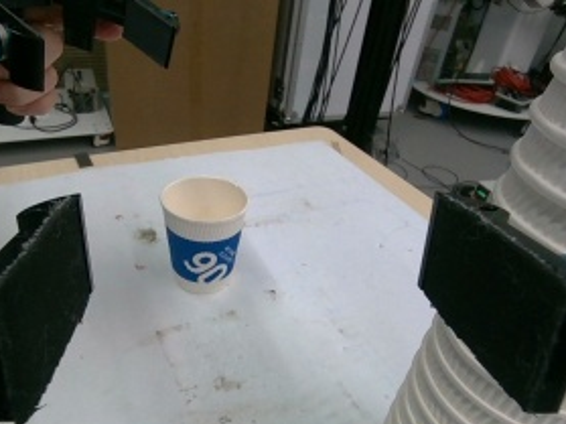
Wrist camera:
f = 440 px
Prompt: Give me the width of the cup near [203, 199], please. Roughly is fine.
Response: 6 cm

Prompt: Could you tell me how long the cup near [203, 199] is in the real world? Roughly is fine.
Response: 11 cm

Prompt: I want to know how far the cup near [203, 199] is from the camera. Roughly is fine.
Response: 42 cm

